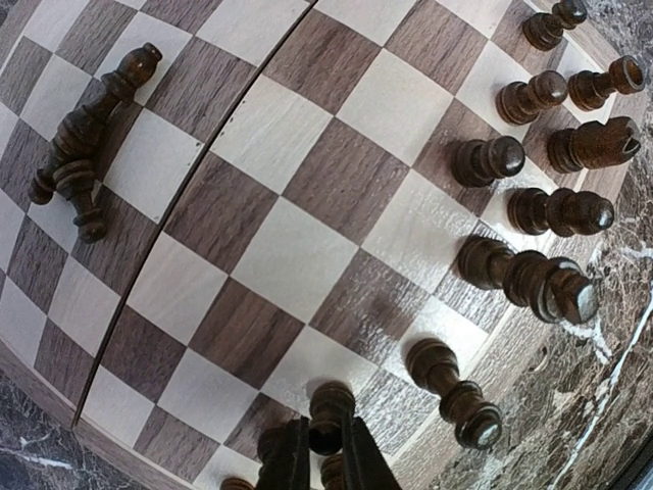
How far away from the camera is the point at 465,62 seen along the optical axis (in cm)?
10.4

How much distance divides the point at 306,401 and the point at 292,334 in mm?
27

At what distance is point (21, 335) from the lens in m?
0.11

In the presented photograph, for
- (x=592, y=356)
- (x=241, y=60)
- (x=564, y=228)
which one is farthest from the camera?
(x=592, y=356)

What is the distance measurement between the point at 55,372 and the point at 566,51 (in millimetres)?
254

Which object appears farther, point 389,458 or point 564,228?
point 389,458

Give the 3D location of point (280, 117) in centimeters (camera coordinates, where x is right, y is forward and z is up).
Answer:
(-1.2, 10.6, 4.1)

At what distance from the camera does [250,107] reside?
0.10 m

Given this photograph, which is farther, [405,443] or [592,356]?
[592,356]

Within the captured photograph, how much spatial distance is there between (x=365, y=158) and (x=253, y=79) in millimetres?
45

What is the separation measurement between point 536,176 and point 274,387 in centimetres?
12.1

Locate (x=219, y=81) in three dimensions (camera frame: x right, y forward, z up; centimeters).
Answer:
(-3.2, 10.4, 5.5)

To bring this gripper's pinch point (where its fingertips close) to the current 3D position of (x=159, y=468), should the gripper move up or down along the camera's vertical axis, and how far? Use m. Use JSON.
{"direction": "down", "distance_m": 0.041}

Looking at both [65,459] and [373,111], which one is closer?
[373,111]

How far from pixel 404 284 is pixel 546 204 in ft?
0.17

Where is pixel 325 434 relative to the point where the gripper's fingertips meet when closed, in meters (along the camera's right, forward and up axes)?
(0.000, -0.012, 0.006)

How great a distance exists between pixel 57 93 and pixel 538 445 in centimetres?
29.0

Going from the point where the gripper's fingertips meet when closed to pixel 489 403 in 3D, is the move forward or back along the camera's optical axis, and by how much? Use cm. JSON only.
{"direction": "back", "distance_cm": 2.0}

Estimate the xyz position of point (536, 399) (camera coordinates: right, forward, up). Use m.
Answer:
(0.113, 0.145, -0.079)

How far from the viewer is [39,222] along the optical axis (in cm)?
10.8

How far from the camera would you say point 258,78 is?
104mm

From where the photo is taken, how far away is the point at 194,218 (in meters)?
0.11

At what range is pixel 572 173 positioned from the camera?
0.11 meters

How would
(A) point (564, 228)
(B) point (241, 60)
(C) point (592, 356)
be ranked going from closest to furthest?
(A) point (564, 228), (B) point (241, 60), (C) point (592, 356)

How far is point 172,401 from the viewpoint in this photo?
0.12m

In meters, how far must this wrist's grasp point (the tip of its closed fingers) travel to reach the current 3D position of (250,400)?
0.04

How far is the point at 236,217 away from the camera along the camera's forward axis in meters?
0.11
